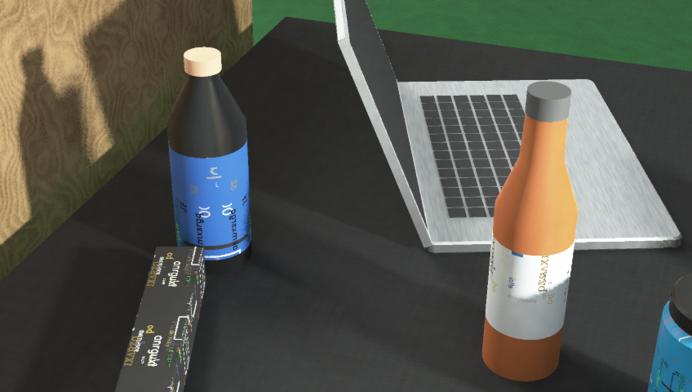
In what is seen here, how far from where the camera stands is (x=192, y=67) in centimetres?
88.7

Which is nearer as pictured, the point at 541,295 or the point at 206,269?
the point at 541,295

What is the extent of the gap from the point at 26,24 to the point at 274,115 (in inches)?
12.32

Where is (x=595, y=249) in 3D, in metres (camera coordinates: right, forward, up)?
(0.227, 1.002, -0.049)

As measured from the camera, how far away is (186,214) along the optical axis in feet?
3.09

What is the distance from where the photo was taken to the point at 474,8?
3260mm

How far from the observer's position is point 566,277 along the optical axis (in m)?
0.81

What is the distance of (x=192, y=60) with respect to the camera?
2.907ft

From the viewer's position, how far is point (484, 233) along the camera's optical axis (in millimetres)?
1003

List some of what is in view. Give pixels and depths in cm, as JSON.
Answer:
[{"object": "laptop", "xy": [479, 148], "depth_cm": 114.4}]

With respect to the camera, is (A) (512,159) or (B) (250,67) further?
(B) (250,67)

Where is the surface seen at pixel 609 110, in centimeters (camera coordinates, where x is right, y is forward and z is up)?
(29.3, 122.5, 9.5)

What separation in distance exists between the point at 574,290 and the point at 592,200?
0.453 feet

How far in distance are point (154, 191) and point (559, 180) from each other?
0.47m

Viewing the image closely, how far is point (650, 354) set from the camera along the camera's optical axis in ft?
2.87

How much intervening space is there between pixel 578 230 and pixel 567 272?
0.684ft

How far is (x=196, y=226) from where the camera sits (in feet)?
3.09

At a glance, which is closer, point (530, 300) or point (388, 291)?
point (530, 300)
